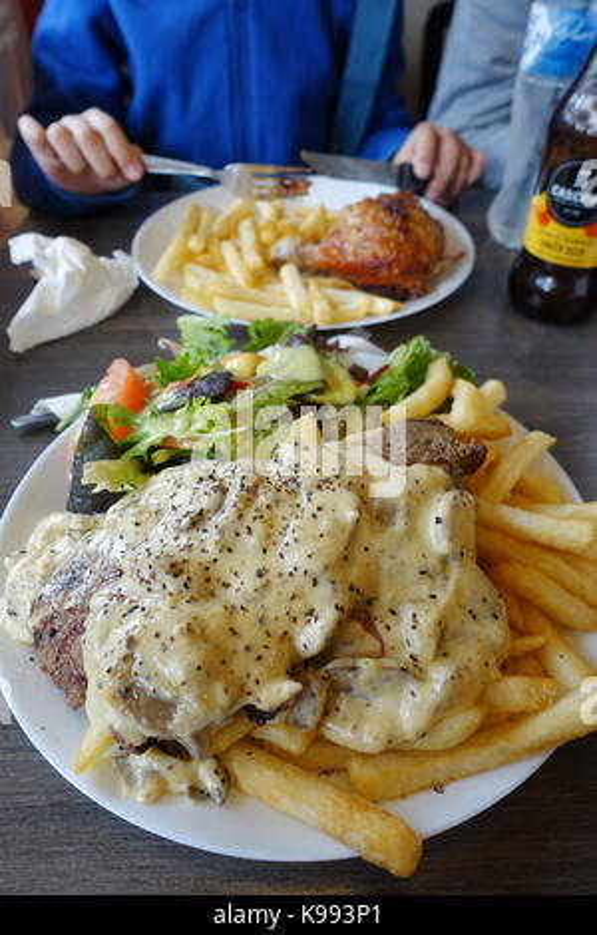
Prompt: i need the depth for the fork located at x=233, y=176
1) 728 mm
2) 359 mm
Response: 1

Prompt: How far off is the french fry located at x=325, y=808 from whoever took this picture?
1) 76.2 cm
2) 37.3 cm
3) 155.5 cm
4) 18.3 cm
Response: 2

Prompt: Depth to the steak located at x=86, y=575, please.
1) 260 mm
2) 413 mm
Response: 2

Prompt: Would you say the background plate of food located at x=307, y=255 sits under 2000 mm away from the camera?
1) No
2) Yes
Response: 2

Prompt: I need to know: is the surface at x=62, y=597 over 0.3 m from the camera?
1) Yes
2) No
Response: 1

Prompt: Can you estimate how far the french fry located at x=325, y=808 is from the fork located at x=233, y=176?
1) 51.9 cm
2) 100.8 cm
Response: 1

